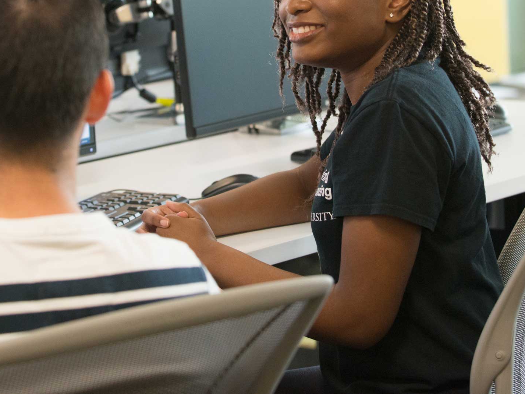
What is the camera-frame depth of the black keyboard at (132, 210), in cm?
464.5
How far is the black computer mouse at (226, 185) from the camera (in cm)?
473.3
